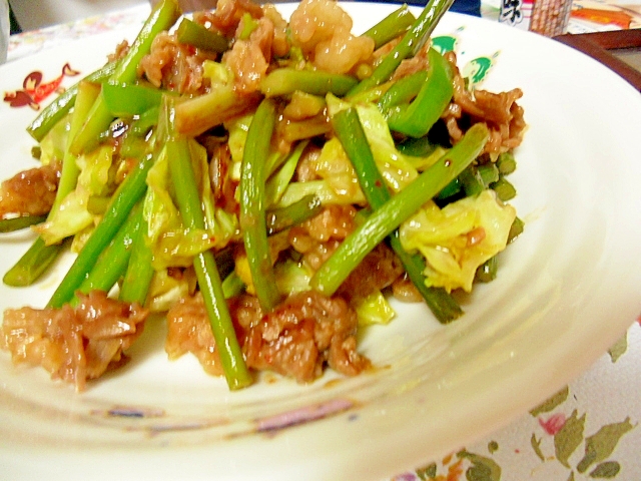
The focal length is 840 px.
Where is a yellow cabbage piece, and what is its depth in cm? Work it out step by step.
Position in the image: (458, 237)
Edge pixels: (424, 256), (514, 208)
Size in pixels = √((514 − 424)² + (256 − 208)²) = 102 px
Real size ≈ 2.7 cm
Distance = focal length × real size / size in pixels = 840 × 2.7 / 102 = 22.2 cm
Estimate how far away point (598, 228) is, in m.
0.21
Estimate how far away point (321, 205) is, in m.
0.23
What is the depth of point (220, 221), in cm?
23.0
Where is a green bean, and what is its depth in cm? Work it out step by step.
Position in the image: (207, 267)
Edge pixels: (173, 136), (239, 387)
Size in pixels = √((239 − 173)² + (387 − 136)²) = 260 px
Real size ≈ 6.8 cm
Distance = focal length × real size / size in pixels = 840 × 6.8 / 260 = 22.0 cm
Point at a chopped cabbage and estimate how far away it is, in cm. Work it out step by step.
Position in the image: (171, 221)
Edge pixels: (163, 151), (189, 265)
Size in pixels = √((189 − 163)² + (265 − 151)²) = 117 px
Real size ≈ 3.1 cm
Distance = focal length × real size / size in pixels = 840 × 3.1 / 117 = 22.3 cm
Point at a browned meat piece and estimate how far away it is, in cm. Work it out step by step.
Position in the image: (273, 336)
Edge pixels: (169, 330), (356, 342)
Size in pixels = √((356 − 169)² + (342 − 330)²) = 187 px
Real size ≈ 4.8 cm
Distance = focal length × real size / size in pixels = 840 × 4.8 / 187 = 21.6 cm
